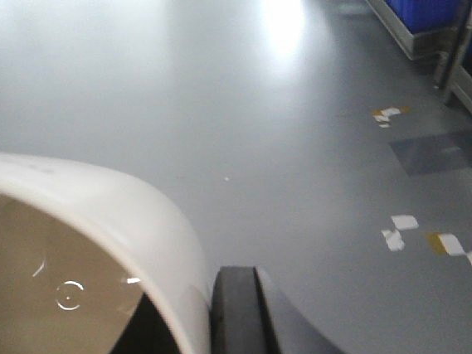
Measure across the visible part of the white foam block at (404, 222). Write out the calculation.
Physical span ~ 6.9 cm
Edge pixels: (393, 222), (417, 222)
Apparent span = 417 - 393 = 24 px
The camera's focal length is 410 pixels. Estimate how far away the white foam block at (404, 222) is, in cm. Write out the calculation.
Depth = focal length * physical span / apparent span = 410 * 6.9 / 24 = 117.9 cm
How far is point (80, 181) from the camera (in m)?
0.10
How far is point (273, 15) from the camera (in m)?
2.15
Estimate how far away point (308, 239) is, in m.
1.27
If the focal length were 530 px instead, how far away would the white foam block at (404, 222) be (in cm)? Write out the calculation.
Depth = focal length * physical span / apparent span = 530 * 6.9 / 24 = 152.4 cm
